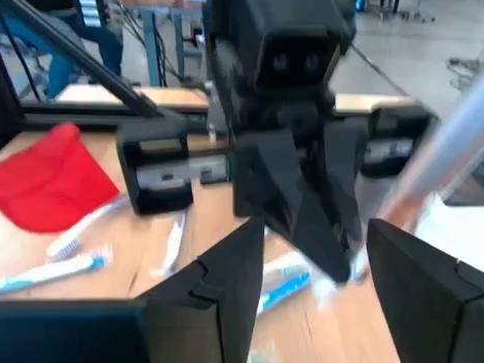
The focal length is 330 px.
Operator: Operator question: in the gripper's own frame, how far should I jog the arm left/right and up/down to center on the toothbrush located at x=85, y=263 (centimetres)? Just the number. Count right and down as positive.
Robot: -21.1, 13.9
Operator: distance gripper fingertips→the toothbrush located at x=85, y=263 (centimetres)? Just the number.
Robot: 31.0
